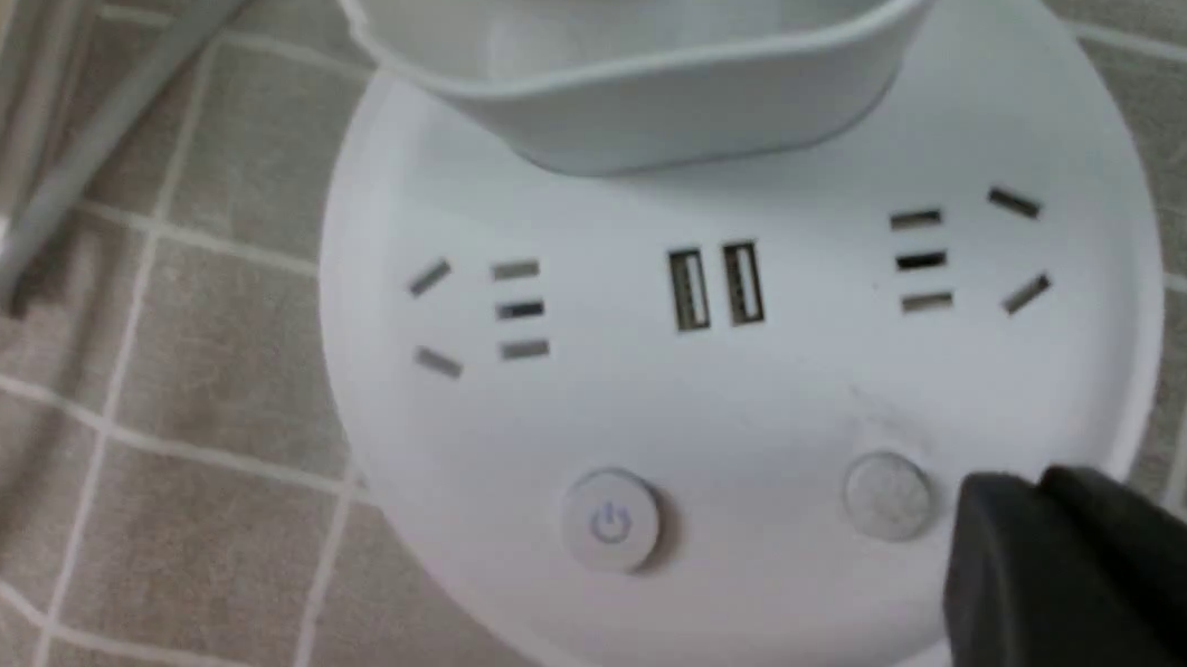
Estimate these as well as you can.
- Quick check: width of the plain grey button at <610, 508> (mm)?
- 15 mm
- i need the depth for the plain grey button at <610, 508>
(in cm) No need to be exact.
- 16 cm
